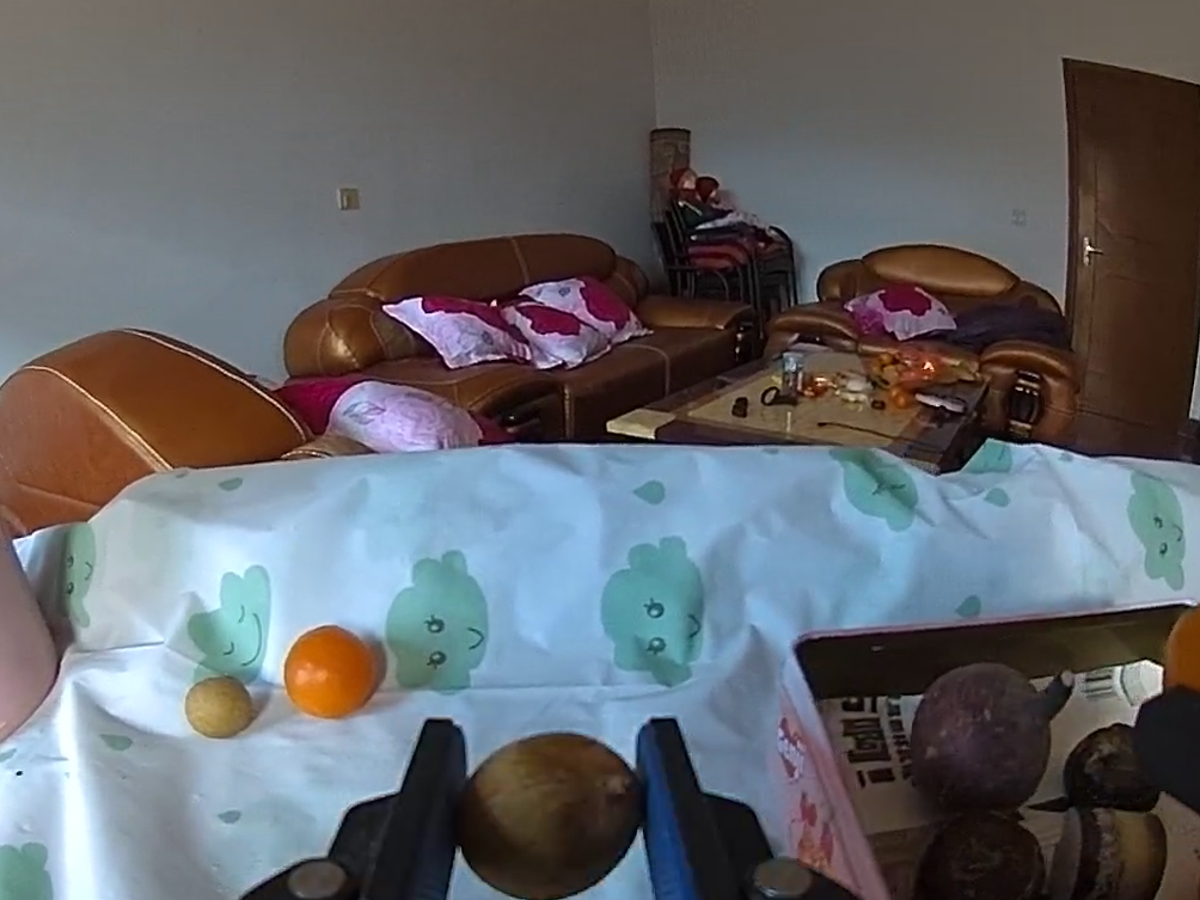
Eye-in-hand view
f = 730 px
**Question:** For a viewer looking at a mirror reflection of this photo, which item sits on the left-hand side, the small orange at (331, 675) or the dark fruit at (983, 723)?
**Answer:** The dark fruit.

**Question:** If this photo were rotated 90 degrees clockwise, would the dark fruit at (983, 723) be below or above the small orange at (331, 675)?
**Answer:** Below.

